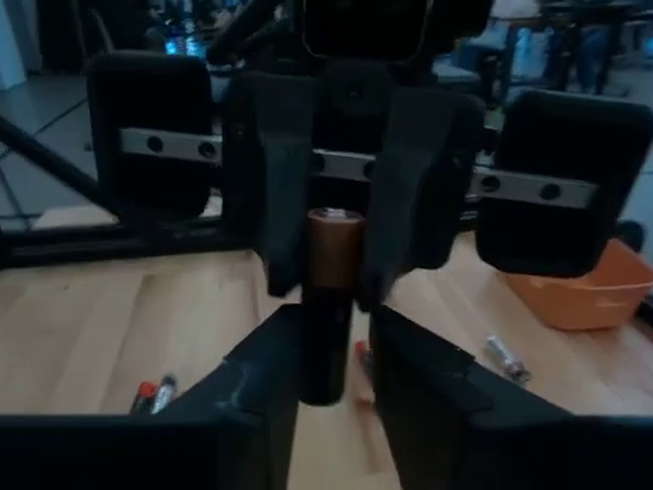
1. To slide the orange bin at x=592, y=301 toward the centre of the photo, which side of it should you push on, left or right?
right
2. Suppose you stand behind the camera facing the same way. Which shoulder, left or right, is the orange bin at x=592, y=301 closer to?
right
